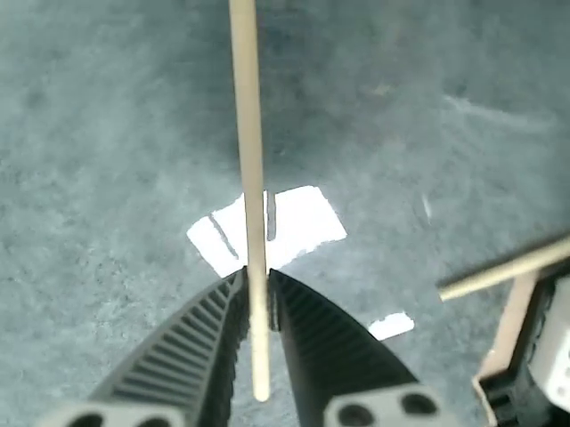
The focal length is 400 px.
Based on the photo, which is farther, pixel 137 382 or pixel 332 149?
pixel 332 149

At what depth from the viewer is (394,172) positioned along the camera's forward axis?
15.4 cm

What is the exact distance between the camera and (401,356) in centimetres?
19.0

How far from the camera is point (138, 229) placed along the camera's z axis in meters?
0.16

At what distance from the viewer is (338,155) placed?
151 millimetres

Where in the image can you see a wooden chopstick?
[248, 160]

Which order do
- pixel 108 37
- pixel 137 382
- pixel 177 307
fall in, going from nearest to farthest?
pixel 137 382, pixel 108 37, pixel 177 307

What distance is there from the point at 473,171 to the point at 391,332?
0.08 metres

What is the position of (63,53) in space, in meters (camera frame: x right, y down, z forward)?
(-0.075, -0.055, 0.137)

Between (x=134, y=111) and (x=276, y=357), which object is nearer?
(x=134, y=111)

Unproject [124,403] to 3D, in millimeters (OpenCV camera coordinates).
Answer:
(-30, 36, 76)

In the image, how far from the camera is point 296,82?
141 millimetres

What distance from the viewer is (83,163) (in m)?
0.15

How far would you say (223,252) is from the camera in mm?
167

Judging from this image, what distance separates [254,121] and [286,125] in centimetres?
3.5

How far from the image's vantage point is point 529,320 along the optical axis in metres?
0.18

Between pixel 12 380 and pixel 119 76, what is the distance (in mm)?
160

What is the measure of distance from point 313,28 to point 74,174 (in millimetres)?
103
